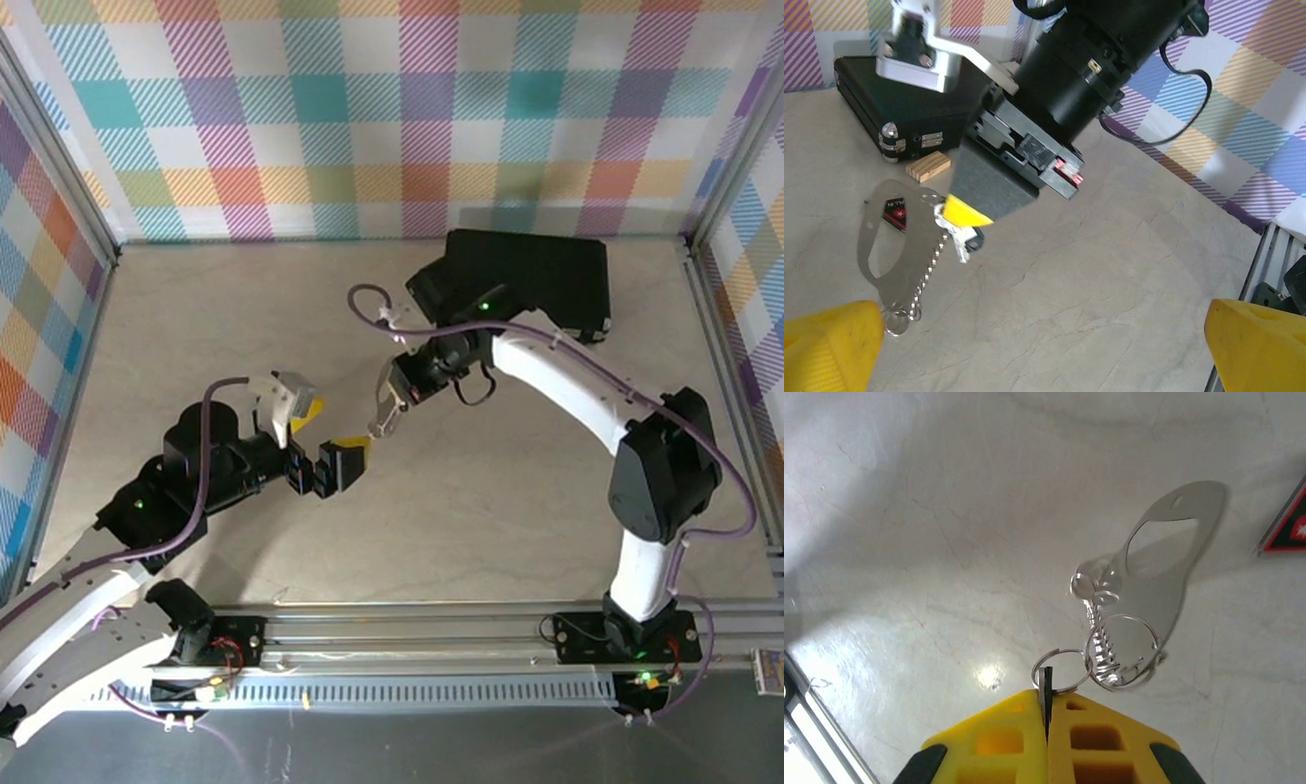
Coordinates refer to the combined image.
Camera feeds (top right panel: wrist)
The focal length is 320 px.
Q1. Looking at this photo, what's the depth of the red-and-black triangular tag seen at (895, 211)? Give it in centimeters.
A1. 40.1

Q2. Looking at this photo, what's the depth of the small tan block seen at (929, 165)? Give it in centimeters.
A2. 46.6

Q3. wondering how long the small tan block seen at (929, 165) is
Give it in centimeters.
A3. 6.2

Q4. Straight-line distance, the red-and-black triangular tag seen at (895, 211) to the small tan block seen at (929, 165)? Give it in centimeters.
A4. 9.4

